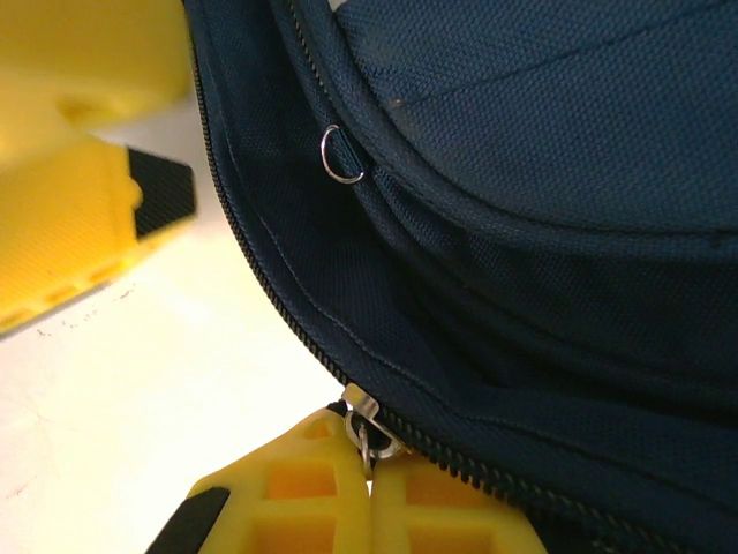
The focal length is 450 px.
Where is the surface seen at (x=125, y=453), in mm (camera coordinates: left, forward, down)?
(95, 176, 69)

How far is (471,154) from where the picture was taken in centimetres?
7.6

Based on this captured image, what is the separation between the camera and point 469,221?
79mm

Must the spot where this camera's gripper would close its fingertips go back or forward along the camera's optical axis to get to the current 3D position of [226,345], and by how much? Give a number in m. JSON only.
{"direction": "forward", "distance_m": 0.062}

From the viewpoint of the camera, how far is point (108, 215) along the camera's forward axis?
0.352 ft

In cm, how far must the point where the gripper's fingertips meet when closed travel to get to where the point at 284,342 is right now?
6.1

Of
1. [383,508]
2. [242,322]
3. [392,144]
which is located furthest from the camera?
[242,322]

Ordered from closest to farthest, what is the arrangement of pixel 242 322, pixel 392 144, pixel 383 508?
1. pixel 383 508
2. pixel 392 144
3. pixel 242 322

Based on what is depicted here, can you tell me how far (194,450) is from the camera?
16.3 cm

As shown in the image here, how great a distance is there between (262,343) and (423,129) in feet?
0.320

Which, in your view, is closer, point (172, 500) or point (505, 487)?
point (505, 487)

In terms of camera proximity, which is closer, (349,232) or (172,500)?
(349,232)

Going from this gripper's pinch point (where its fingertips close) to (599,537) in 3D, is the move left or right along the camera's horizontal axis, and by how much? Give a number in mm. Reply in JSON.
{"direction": "right", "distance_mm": 27}

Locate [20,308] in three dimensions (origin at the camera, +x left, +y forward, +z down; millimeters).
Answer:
(77, 100, 7)

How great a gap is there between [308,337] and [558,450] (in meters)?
0.044

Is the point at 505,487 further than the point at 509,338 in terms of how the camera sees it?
No

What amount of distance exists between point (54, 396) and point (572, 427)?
20.8cm

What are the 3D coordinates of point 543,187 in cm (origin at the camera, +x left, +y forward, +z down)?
(-2.8, 7.2, -1.4)

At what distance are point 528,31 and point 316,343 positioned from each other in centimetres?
6.0

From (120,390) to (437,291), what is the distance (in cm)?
14.5

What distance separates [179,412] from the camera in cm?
16.5

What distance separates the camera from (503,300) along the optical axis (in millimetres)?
88

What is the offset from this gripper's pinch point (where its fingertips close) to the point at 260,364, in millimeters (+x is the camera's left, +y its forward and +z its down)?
(37, 57, -5)

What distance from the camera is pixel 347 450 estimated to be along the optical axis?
7.5cm

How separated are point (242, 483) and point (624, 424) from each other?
0.054m

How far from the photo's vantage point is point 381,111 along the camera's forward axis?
3.20 inches

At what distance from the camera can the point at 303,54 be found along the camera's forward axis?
0.091 m
